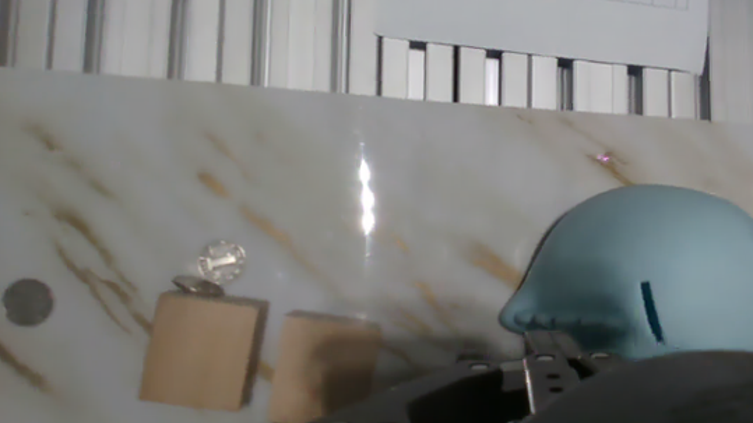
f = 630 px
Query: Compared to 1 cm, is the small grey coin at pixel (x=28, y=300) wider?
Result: yes
